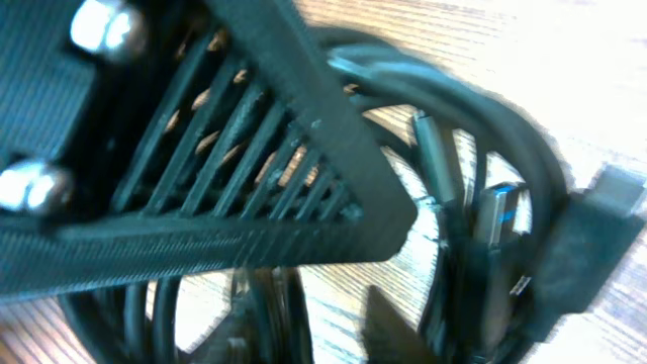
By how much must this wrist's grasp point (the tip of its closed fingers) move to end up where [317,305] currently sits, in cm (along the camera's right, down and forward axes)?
(-0.2, 5.1, 13.0)

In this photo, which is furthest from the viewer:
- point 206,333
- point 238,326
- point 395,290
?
point 206,333

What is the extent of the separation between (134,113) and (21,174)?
0.047ft

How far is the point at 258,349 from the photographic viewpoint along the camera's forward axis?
0.081 meters

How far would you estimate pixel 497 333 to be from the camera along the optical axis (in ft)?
0.266

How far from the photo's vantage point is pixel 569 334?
0.189 metres

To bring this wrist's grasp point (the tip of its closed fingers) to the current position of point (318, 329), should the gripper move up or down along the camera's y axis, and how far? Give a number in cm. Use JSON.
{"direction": "down", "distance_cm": 6.5}

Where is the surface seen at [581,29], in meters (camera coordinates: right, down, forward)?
(0.191, -0.111, 0.238)

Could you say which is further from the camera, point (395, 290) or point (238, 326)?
point (395, 290)

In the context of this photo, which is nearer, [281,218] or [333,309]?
[281,218]

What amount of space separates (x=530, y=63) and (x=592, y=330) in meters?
0.181

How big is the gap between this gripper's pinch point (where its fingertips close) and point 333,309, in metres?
0.138

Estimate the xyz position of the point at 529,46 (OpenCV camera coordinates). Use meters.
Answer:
(0.156, -0.101, 0.244)

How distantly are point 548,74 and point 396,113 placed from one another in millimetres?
111

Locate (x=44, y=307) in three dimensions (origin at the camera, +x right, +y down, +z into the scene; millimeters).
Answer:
(-233, 108, 274)

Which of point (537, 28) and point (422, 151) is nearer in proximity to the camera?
point (422, 151)

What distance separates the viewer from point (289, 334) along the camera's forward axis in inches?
3.72

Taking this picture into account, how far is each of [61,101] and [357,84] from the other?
48mm

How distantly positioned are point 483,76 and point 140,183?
0.851ft

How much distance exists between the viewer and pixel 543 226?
7.0cm

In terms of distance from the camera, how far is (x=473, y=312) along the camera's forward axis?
0.268ft

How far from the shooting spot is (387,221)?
68 mm

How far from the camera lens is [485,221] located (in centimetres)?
7.6

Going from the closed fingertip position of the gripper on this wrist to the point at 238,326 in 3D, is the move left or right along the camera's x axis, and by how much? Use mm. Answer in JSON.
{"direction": "left", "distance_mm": 17}

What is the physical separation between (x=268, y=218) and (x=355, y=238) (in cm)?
1.9

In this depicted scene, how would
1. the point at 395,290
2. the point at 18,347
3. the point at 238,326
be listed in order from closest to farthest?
the point at 238,326 < the point at 395,290 < the point at 18,347

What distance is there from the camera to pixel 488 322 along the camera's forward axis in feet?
0.263
